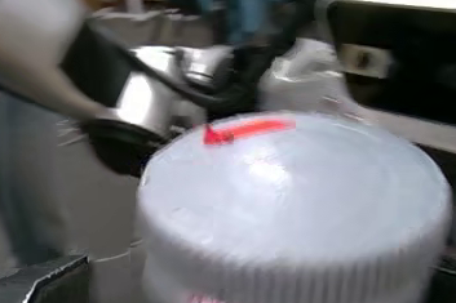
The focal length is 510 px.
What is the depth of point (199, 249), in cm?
7.1
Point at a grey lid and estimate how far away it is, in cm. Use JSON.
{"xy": [321, 214], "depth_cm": 7.6}
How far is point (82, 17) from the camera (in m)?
0.292
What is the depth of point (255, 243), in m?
0.070
